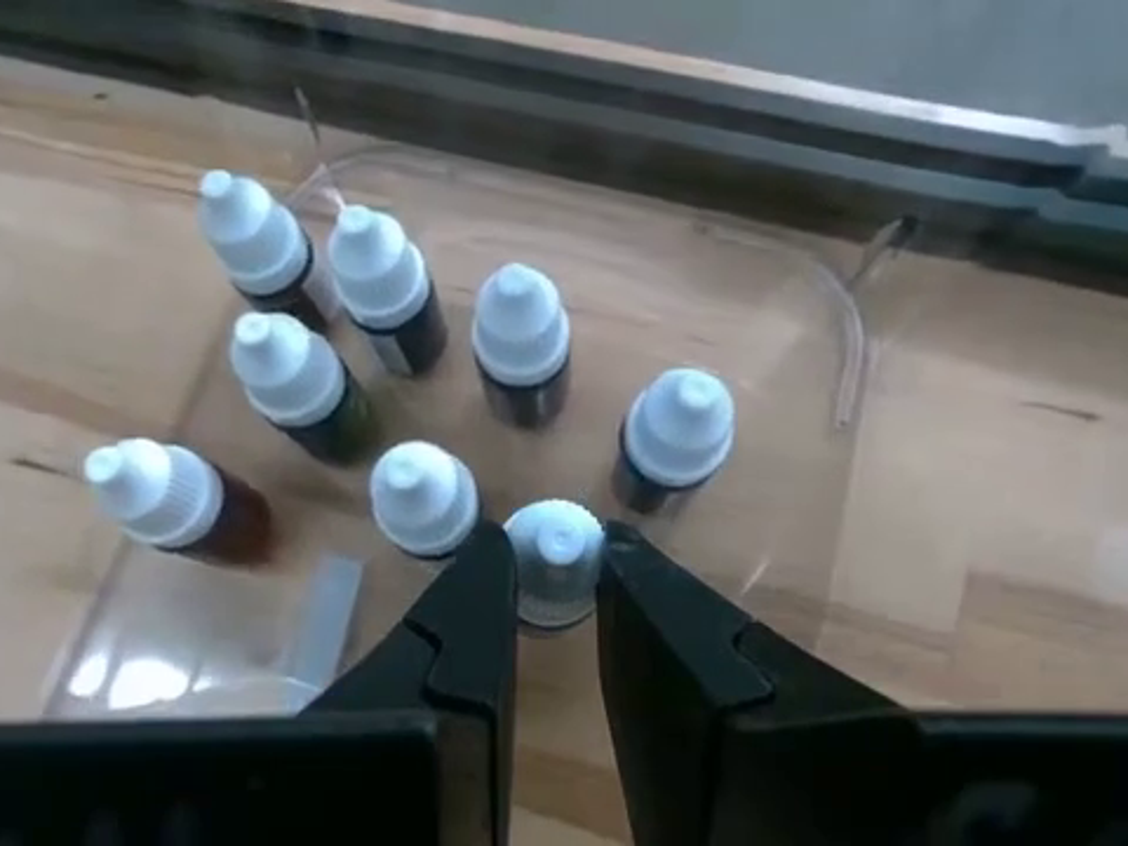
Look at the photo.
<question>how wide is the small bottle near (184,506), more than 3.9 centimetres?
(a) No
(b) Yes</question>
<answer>a</answer>
